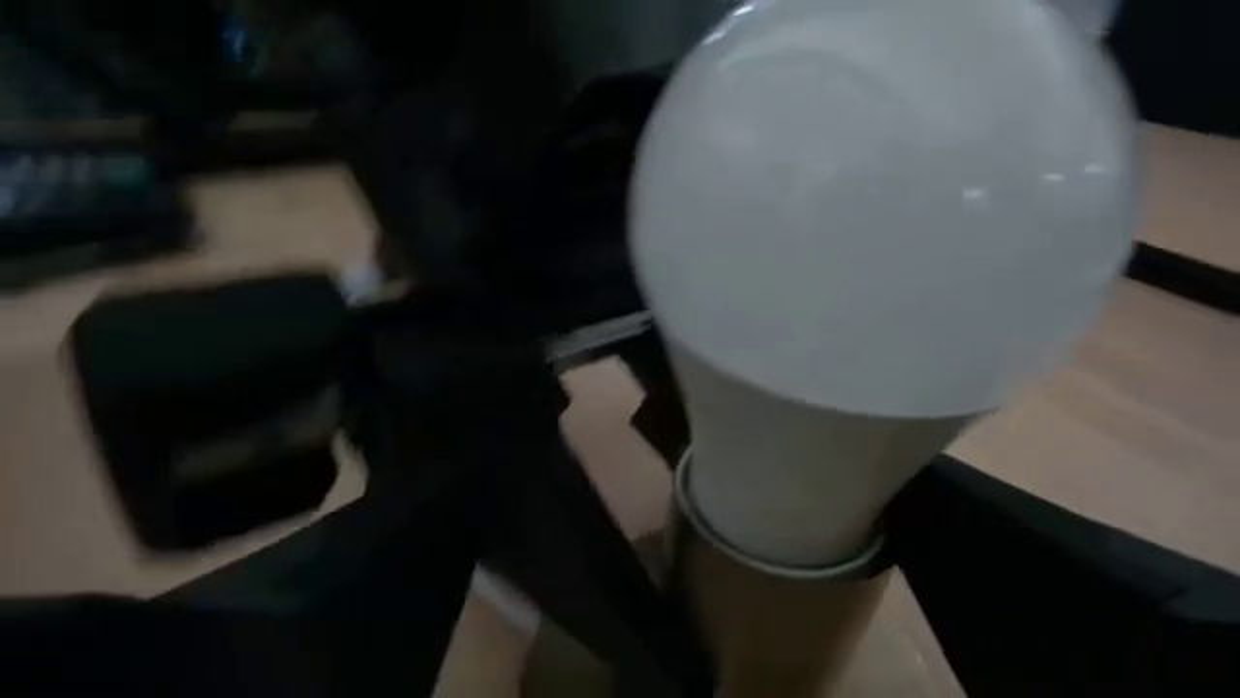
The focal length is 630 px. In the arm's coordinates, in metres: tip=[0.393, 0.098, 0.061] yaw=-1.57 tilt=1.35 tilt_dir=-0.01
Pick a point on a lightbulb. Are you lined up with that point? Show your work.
Lightbulb: at (882, 253)
Spot straight below the gripper: below the picture
Offset right in the picture ≈ 0.014 m
Offset up in the picture ≈ -0.024 m, after correcting for the viewing angle (in raw pixels, the point is above the landing spot)
Picture right, in the arm's axes = (cos(yaw), sin(yaw)) = (cos(-1.57), sin(-1.57)) = (0.001, -1.000)
Picture up, in the arm's axes = (-sin(yaw), cos(yaw)) = (1.000, 0.001)
Move = offset right × picture right + offset up × picture up = 0.014 × (0.001, -1.000) + (-0.024) × (1.000, 0.001) = (-0.024, -0.014) m
New position = tip + move = (0.393, 0.098) + (-0.024, -0.014) = (0.369, 0.084) m
Length of the move = √((-0.024)² + (-0.014)²) = 0.028 m
Lined up (within 0.02 m)? 0.028 ≥ 0.02, so no
